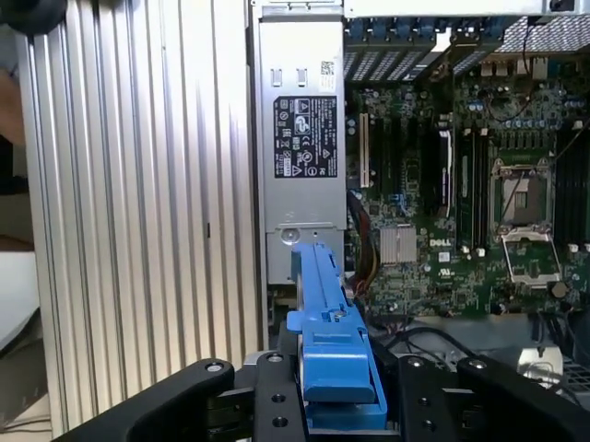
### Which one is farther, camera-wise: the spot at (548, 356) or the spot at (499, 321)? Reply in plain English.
Of the spot at (548, 356) and the spot at (499, 321), the one farther from the camera is the spot at (499, 321).

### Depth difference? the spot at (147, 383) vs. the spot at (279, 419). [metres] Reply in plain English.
The spot at (147, 383) sits deeper in the scene than the spot at (279, 419), by 0.406 metres.

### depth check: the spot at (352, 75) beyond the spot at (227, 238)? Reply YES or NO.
NO

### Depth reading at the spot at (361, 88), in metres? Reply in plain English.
The distance between the lens and the spot at (361, 88) is 0.439 metres.

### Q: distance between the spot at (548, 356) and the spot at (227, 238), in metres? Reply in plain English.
Going straight from the spot at (548, 356) to the spot at (227, 238) covers 0.389 metres.

